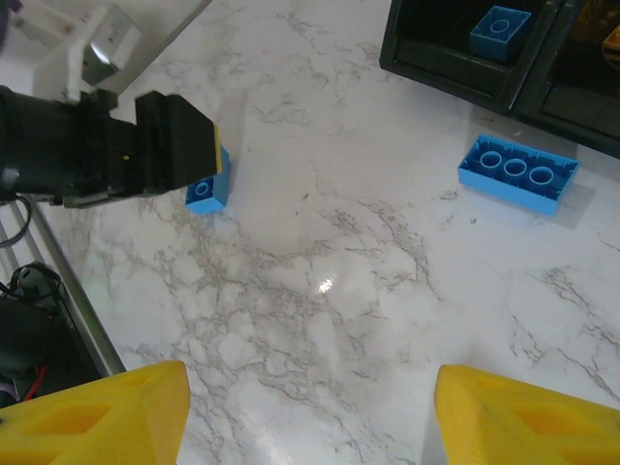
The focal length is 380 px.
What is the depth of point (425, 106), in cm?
31.9
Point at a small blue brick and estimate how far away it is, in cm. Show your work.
Position in the image: (207, 196)
Edge pixels: (194, 212), (229, 169)
Apparent span = sqrt((229 - 194)^2 + (212 - 169)^2) = 55 px
Actual span ≈ 5.4 cm
Depth = focal length * actual span / apparent span = 380 * 5.4 / 55 = 37.3 cm
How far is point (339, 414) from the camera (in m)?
0.242
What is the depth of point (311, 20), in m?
0.430
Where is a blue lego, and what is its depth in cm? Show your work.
Position in the image: (533, 178)
Edge pixels: (466, 155), (566, 189)
Apparent span = sqrt((566 - 466)^2 + (189 - 155)^2) = 106 px
Actual span ≈ 6.3 cm
Depth = focal length * actual span / apparent span = 380 * 6.3 / 106 = 22.6 cm
